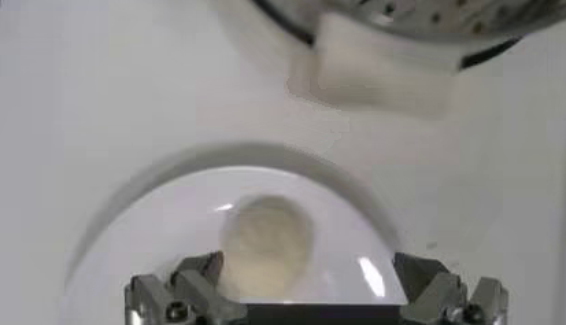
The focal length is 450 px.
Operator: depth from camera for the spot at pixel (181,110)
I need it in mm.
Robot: approx. 423 millimeters
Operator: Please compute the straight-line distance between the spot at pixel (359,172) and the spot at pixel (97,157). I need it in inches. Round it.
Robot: approx. 10 inches
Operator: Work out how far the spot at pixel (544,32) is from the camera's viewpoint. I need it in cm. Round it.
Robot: approx. 49 centimeters
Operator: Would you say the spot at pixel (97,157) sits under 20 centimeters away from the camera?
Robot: no
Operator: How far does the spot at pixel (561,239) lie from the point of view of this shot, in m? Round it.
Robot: approx. 0.48 meters
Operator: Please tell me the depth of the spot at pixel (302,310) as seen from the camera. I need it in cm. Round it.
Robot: approx. 16 centimeters
